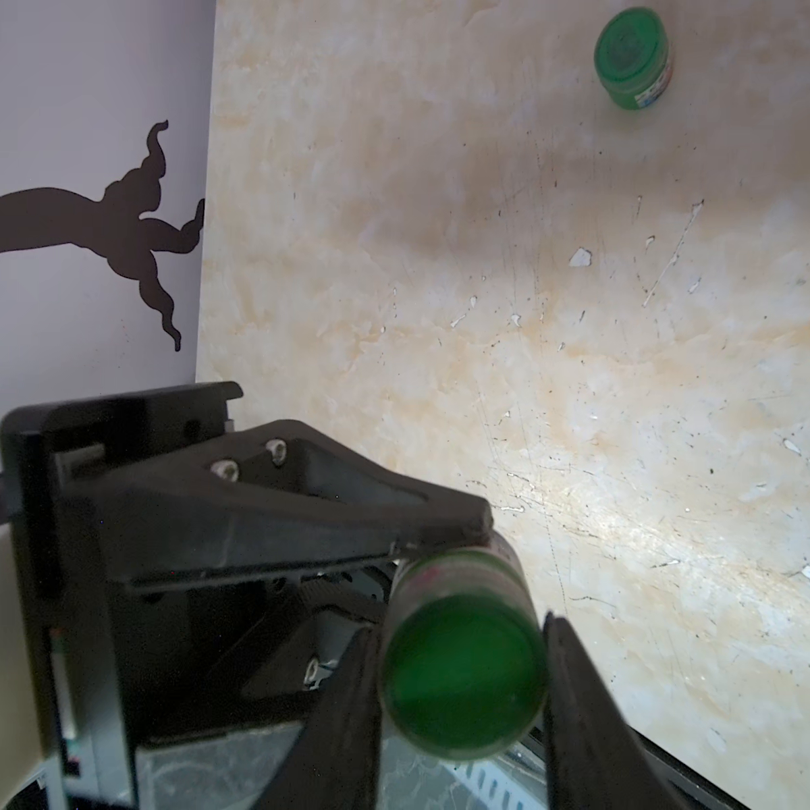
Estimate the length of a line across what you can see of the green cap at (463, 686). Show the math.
Physical size ≈ 3.1 cm
Edges: (463, 593), (463, 760)
Size in pixels = 760 - 593 = 167 px
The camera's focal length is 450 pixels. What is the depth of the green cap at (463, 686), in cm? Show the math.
Distance = focal length · physical size / size in pixels = 450 · 3.1 / 167 = 8.4 cm
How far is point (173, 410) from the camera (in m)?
0.13
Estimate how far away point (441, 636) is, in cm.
8.4
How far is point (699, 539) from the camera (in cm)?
25.9
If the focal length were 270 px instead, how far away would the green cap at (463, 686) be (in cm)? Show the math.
Distance = focal length · physical size / size in pixels = 270 · 3.1 / 167 = 5.0 cm
